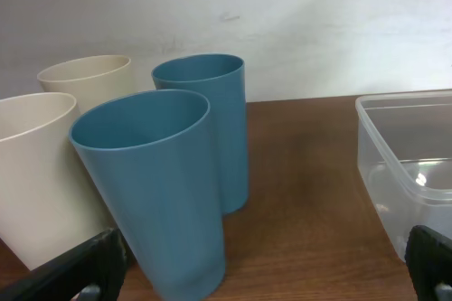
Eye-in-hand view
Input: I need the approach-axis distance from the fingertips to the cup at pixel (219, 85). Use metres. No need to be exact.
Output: 0.19 meters.
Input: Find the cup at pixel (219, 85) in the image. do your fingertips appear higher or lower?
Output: In the image, the fingertips appear lower than the cup at pixel (219, 85).
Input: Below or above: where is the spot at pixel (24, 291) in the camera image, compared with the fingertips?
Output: The spot at pixel (24, 291) appears below the fingertips in the camera image.
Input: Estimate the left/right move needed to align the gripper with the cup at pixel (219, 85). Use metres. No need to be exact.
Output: 0.05 meters left or so.
